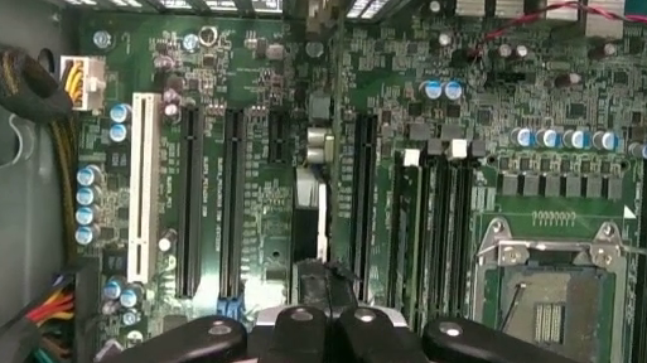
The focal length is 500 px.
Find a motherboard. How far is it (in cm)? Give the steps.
Location: (474, 148)
Endpoints: (81, 156), (644, 187)
Size in pixels = √((644 − 81)² + (187 − 156)²) = 564 px
True size ≈ 27.3 cm
Distance from the camera = focal length × true size ÷ size in pixels = 500 × 27.3 ÷ 564 = 24.2 cm
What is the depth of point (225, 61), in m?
0.235
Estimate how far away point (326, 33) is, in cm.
23.1
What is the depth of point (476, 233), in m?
0.240
